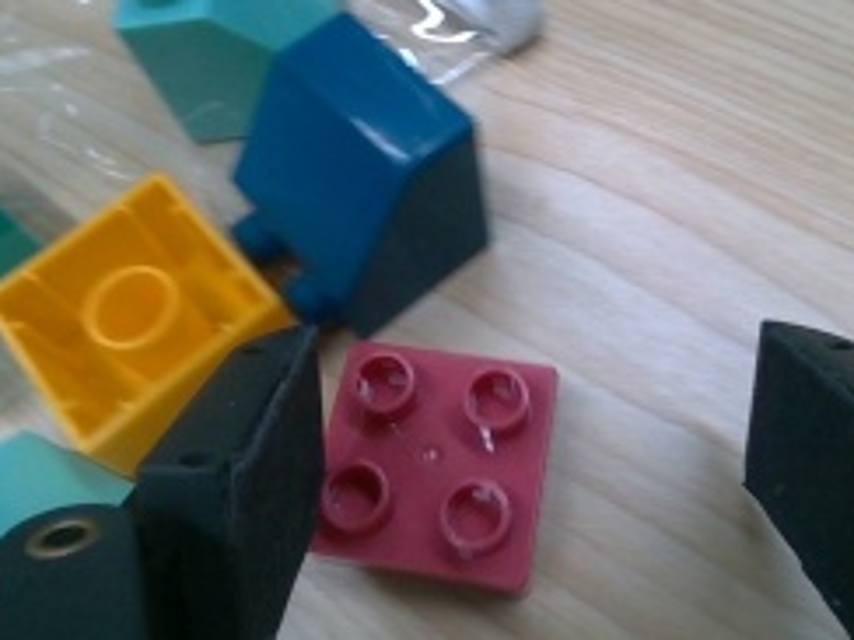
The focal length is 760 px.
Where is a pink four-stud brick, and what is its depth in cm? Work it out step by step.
Location: (439, 470)
Edge pixels: (418, 573), (450, 355)
Size in the image = √((450 - 418)² + (573 - 355)²) = 220 px
Real size ≈ 2.9 cm
Distance from the camera = focal length · real size / size in the image = 760 · 2.9 / 220 = 10.0 cm
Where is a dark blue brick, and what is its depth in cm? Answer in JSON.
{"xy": [369, 166], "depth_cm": 10.4}
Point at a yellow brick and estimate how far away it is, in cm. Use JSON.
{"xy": [124, 313], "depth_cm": 10.8}
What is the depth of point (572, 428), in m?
0.115
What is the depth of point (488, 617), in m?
0.104
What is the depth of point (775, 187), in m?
0.130
